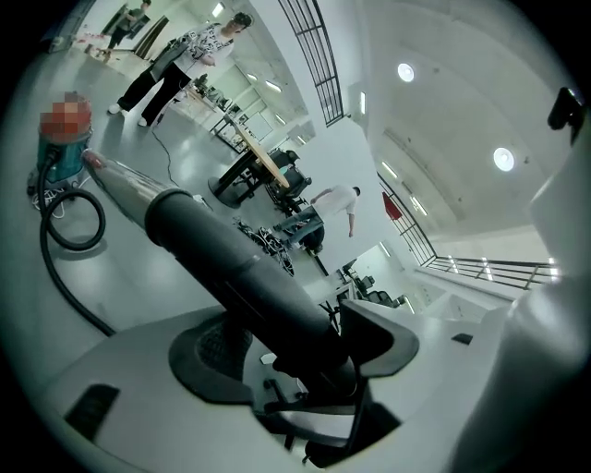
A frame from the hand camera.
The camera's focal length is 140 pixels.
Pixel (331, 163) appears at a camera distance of 388 cm.
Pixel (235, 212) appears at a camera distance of 177 cm.
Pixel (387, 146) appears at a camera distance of 569 cm.
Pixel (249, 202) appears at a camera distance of 239 cm.
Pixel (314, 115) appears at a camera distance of 361 cm.
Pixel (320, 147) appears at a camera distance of 400 cm.
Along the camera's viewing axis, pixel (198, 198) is 126 cm out.
